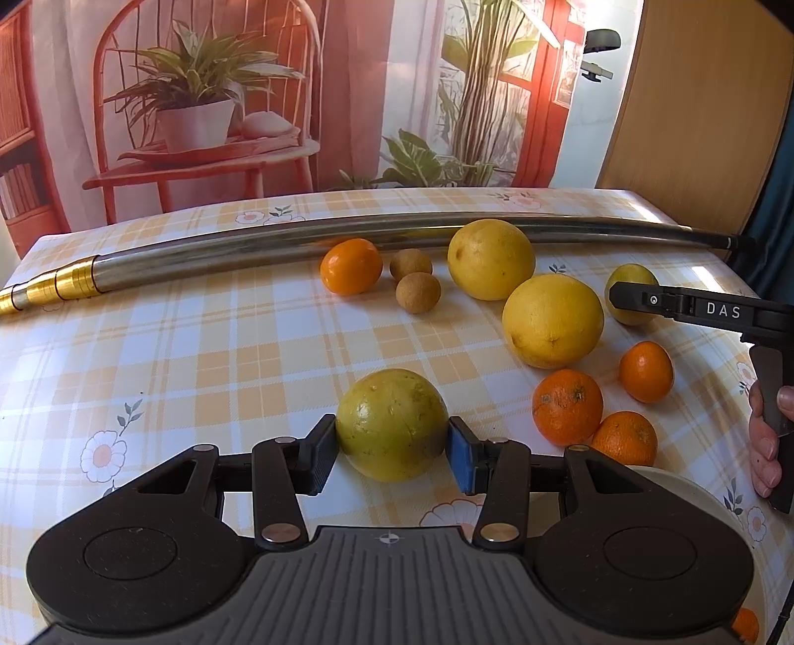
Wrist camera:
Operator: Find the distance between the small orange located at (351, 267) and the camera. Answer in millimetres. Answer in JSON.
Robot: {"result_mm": 225}
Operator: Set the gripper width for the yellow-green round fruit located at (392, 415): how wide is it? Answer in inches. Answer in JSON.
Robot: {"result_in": 1.6}
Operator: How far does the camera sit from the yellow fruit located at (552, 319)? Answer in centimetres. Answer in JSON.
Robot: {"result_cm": 18.1}
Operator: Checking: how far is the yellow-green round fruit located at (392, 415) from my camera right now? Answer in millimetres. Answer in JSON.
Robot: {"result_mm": 129}
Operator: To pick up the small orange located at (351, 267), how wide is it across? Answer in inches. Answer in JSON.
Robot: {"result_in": 1.6}
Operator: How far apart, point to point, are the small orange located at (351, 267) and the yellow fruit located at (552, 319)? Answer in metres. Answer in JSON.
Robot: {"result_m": 0.121}
